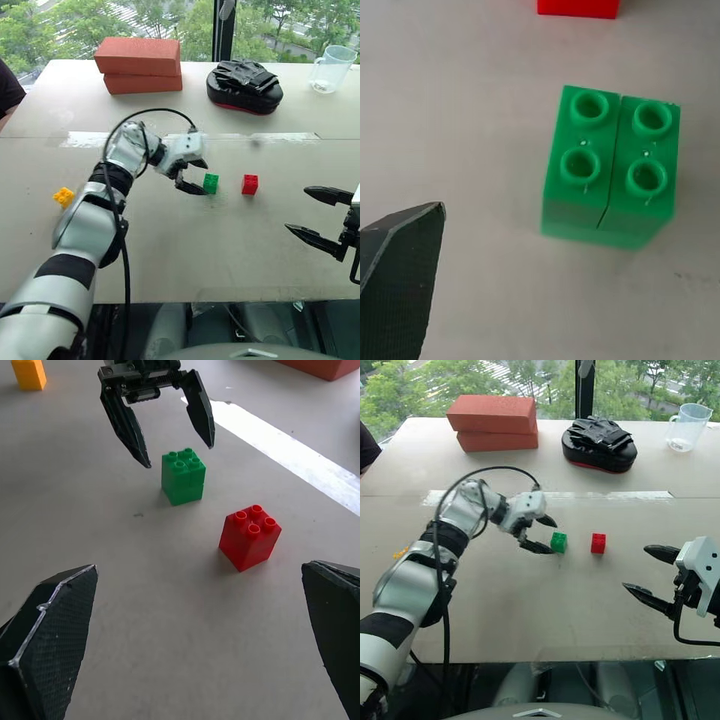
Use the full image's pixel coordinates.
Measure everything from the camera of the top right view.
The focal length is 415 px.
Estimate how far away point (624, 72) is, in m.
0.143
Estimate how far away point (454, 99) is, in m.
0.139
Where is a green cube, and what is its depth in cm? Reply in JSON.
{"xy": [609, 167], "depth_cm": 10.3}
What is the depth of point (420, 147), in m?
0.132
